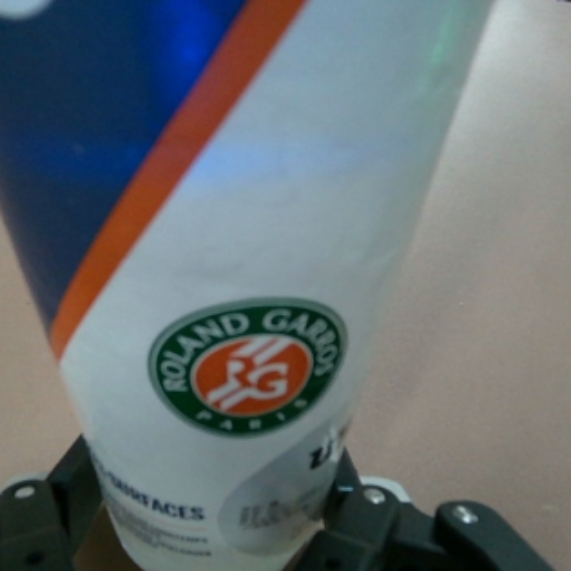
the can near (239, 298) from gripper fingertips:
12 cm.
